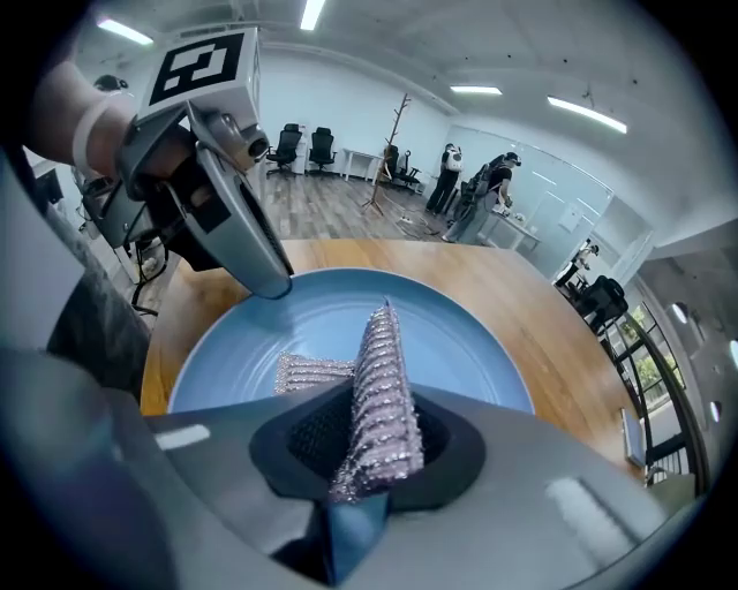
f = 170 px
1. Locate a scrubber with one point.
column 379, row 379
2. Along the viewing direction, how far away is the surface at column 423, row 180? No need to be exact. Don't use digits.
Four thousand four hundred eighty-six millimetres.
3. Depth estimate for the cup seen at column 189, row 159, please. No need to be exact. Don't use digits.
Can't see any cup.
